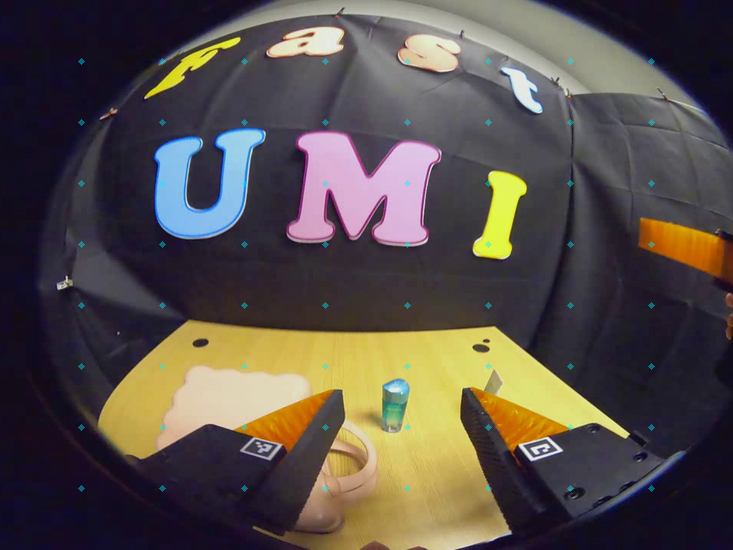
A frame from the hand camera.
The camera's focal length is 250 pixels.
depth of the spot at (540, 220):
60.5 centimeters
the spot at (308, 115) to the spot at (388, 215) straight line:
36.1 centimeters
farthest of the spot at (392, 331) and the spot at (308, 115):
The spot at (392, 331)
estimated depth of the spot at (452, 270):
63.9 centimeters
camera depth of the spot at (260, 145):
48.9 centimeters
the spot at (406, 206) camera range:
56.2 centimeters
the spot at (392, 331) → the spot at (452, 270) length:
26.3 centimeters
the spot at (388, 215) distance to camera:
56.7 centimeters
